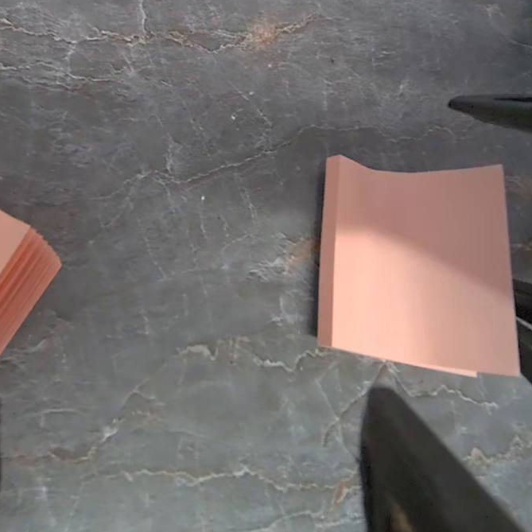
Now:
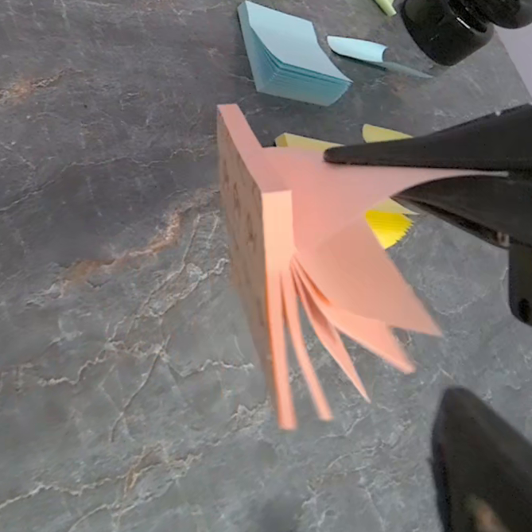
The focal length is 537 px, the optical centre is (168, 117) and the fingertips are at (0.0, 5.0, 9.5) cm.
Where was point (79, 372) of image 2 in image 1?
[296, 360]
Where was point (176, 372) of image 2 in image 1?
[404, 389]
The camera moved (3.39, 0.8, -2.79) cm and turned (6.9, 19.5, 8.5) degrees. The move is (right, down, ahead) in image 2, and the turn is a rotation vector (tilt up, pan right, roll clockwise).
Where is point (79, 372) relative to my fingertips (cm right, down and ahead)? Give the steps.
Same point in image 1: (296, 360)
Lens distortion: small
Corrected for the turn = (296, 360) rotated by (-6.9, -19.5, -8.5) degrees = (154, 424)
Shift in x = 154 - 79 = 75 px
Pixels from centre = 154 - 168 = -14 px
Depth = (focal length · move right - pixels from centre · move ahead) / shift = (537 · 3.39 - (-14) · (-2.79)) / 75 = (1820.43 - 39.06) / 75 = 1781.37 / 75 = 23.8 cm
Right of the camera ≈ -4.0 cm
Down from the camera ≈ 10.6 cm
Offset = (right, down, depth) - fingertips = (-4.0, 10.6, 23.8) - (0.0, 5.0, 9.5) = (-4.0, 5.6, 14.3) cm
Would the fingertips close on that exact spot? no
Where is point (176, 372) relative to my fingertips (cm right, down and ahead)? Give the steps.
Same point in image 1: (404, 389)
Lens distortion: small
Corrected for the turn = (404, 389) rotated by (-6.9, -19.5, -8.5) degrees = (256, 420)
Shift in x = 256 - 176 = 80 px
Pixels from centre = 256 - 168 = 88 px
Depth = (focal length · move right - pixels from centre · move ahead) / shift = (537 · 3.39 - 88 · (-2.79)) / 80 = (1820.43 - (-245.52)) / 80 = 2065.95 / 80 = 25.8 cm
Right of the camera ≈ 0.4 cm
Down from the camera ≈ 11.5 cm
Offset = (right, down, depth) - fingertips = (0.4, 11.5, 25.8) - (0.0, 5.0, 9.5) = (0.4, 6.5, 16.3) cm
Would the fingertips close on that exact spot? no
